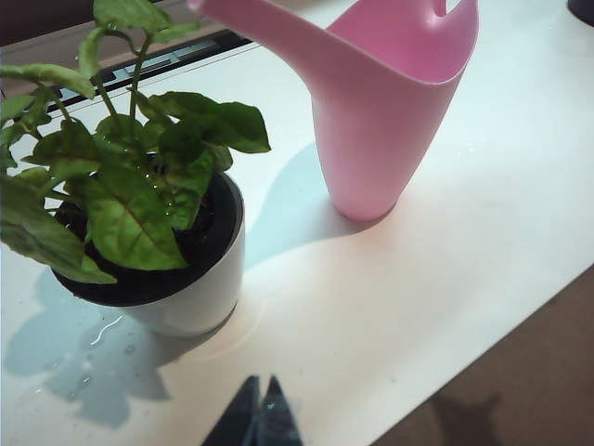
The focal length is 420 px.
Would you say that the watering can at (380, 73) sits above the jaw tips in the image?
Yes.
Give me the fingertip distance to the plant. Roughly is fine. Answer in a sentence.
The plant is located 16 centimetres from the end effector's fingertips.
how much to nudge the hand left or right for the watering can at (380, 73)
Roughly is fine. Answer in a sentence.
The left/right gap between the gripper fingers and the watering can at (380, 73) measures 6 centimetres right.
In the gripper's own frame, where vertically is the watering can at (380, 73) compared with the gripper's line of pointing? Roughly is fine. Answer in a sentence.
According to the wrist camera, the watering can at (380, 73) sits relative to the claw's center line at 3 centimetres up.
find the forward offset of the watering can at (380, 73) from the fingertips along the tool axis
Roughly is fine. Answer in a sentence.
Looking down the gripper's axis, the fingertips are behind the watering can at (380, 73) by 22 centimetres.
